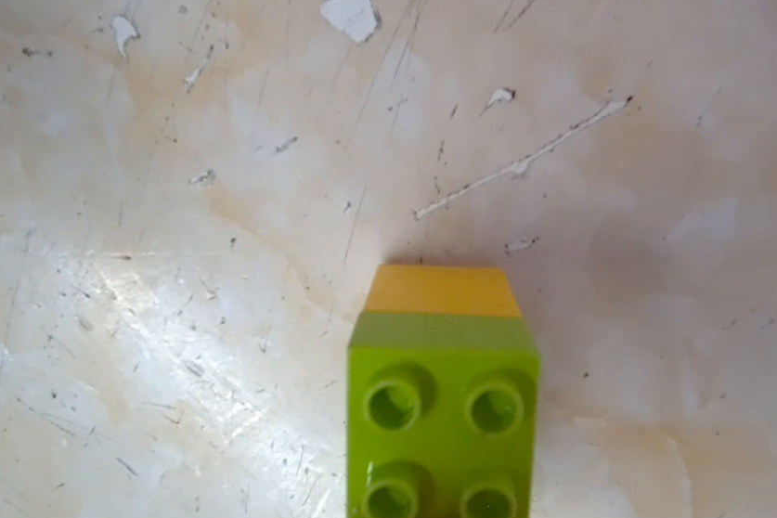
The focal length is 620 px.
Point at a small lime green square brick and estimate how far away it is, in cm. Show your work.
Position in the image: (441, 372)
Edge pixels: (347, 421), (534, 428)
Span in pixels = √((534 − 347)² + (428 − 421)²) = 187 px
Actual span ≈ 3.0 cm
Distance = focal length × actual span / span in pixels = 620 × 3.0 / 187 = 9.9 cm
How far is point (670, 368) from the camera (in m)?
0.163
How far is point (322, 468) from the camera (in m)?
0.169
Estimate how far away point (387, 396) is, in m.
0.101
